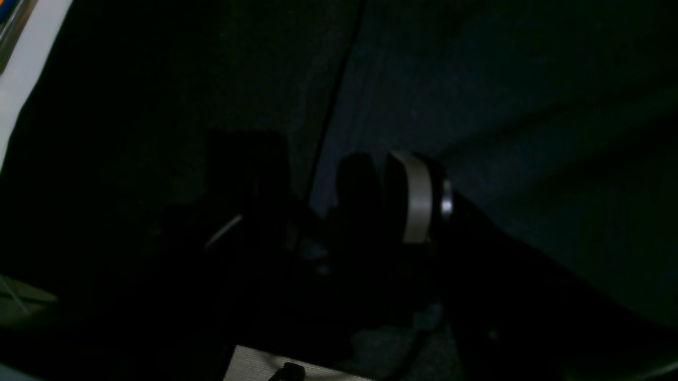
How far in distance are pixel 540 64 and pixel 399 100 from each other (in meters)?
0.093

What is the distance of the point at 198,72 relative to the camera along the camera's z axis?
166 millimetres

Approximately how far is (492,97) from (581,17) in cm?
8.4

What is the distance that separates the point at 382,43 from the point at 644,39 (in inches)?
6.82

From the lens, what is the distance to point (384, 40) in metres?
0.169

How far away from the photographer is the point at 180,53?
167 mm

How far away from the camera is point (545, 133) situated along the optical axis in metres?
0.170

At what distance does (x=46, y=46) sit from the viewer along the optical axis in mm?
161

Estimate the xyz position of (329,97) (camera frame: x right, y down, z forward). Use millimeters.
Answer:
(-9, -55, 165)

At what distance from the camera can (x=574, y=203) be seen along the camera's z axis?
166mm

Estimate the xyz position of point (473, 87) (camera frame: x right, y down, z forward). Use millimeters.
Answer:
(77, -64, 172)

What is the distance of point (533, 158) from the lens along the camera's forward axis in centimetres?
16.8

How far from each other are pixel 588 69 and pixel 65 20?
315 mm

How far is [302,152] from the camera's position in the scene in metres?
0.158

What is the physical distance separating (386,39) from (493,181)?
103 millimetres

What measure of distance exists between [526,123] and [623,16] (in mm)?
104

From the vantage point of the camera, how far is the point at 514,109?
0.564 ft

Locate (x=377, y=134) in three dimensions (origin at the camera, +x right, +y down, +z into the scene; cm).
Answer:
(1.9, -3.4, 16.4)
